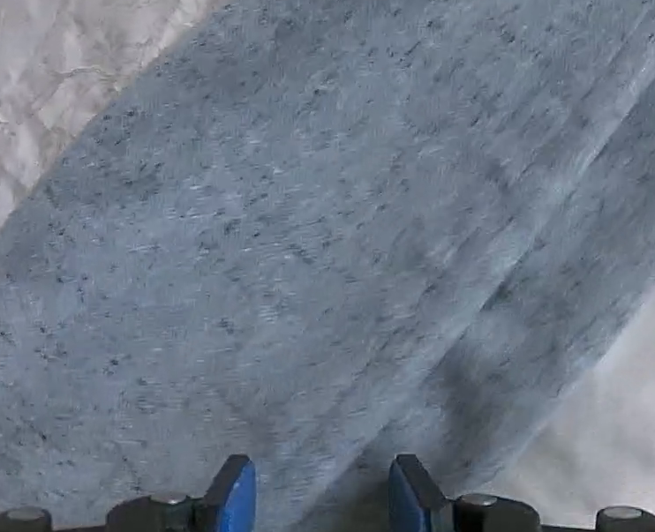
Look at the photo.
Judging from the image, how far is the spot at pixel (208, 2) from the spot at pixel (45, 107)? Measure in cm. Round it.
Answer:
Roughly 11 cm.
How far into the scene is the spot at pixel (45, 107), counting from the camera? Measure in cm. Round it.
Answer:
Roughly 31 cm.
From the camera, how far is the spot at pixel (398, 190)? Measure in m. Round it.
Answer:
Roughly 0.15 m.
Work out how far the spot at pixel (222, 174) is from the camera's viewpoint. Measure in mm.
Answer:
Roughly 157 mm.
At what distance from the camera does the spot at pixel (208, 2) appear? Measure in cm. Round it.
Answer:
Roughly 27 cm.
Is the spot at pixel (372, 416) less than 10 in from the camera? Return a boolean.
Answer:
True
